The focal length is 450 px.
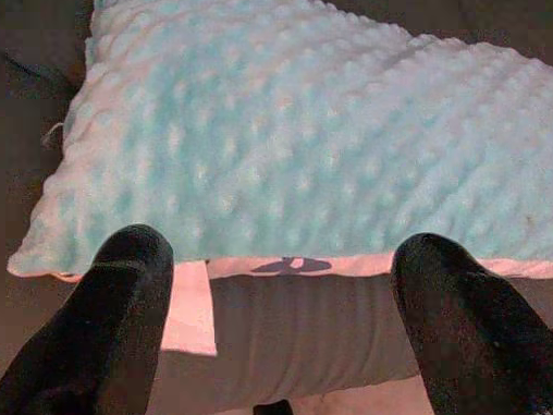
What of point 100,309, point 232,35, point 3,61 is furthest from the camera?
point 3,61

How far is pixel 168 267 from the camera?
0.320ft

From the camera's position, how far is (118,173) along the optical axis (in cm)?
17.8

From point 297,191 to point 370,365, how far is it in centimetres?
18.0

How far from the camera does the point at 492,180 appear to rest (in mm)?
259

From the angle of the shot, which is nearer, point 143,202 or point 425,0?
point 143,202

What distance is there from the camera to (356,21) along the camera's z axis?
0.863 feet

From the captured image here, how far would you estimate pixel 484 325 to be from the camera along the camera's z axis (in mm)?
69

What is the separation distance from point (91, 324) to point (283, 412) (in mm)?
676

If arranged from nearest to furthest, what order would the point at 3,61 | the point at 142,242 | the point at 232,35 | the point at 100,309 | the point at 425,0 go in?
the point at 100,309 < the point at 142,242 < the point at 232,35 < the point at 3,61 < the point at 425,0

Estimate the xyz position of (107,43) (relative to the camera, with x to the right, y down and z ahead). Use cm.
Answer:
(-8.1, -7.8, 20.7)

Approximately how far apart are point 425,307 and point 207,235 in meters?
0.119

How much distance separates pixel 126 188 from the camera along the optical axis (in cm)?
17.9

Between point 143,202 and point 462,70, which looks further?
point 462,70

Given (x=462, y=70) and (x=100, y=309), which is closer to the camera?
(x=100, y=309)

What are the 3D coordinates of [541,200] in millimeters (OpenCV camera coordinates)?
(161, -4, 275)

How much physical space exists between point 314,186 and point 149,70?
92 mm

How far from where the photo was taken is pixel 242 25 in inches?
8.73

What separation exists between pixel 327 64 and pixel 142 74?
0.094m

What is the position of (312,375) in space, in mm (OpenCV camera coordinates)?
(25, 117, 305)

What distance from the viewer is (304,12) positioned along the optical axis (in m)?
0.247

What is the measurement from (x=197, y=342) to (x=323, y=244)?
0.260 ft

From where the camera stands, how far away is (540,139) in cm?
28.0
